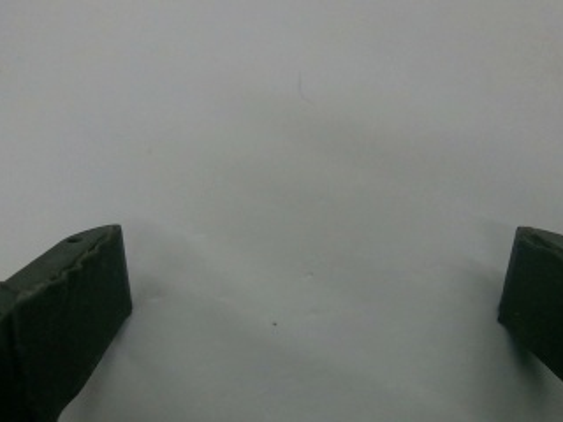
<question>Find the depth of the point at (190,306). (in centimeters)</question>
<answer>11.9 cm.</answer>
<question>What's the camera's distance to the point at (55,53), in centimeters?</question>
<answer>14.8 cm.</answer>
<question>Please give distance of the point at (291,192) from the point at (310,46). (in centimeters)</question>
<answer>6.1 cm.</answer>
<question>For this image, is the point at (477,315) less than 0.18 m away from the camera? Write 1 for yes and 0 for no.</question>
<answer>1</answer>
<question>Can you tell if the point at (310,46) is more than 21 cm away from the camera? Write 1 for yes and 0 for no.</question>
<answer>0</answer>
